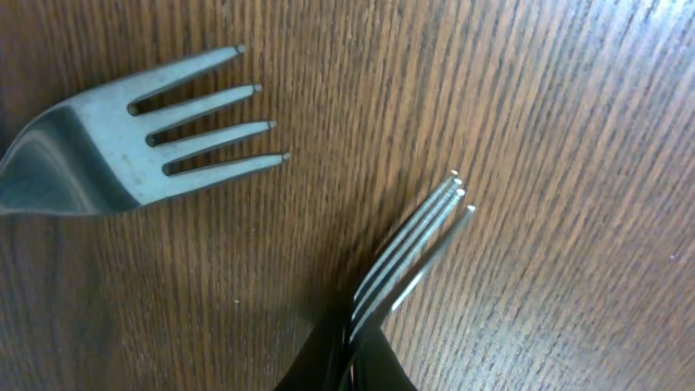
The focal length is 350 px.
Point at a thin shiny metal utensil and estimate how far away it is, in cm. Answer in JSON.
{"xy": [83, 167], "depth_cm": 7.5}
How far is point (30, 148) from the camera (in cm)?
7.4
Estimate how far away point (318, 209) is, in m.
0.083
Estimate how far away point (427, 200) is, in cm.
8.1
